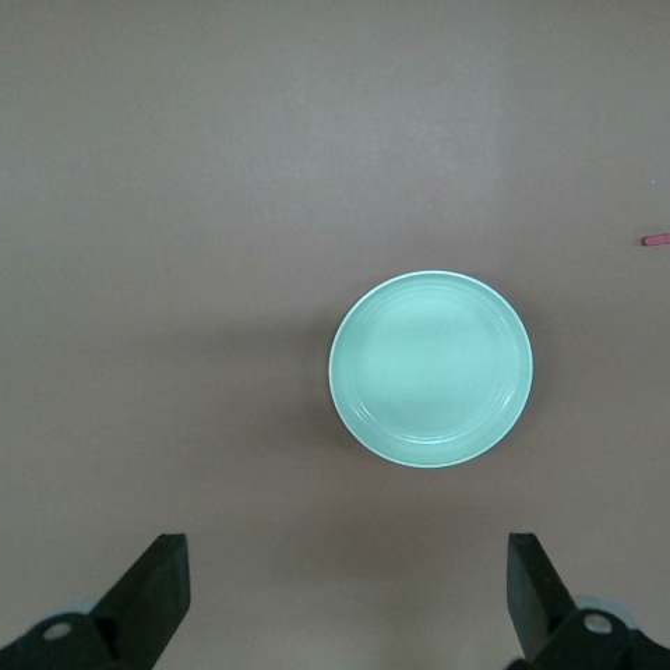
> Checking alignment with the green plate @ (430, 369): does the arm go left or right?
right
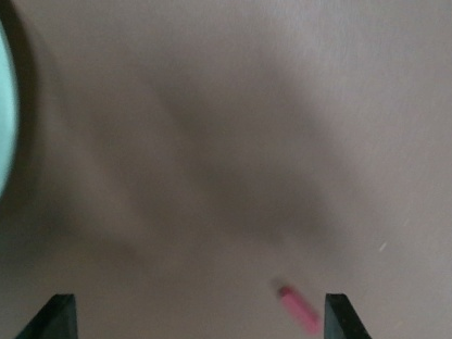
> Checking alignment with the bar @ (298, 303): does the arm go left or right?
right
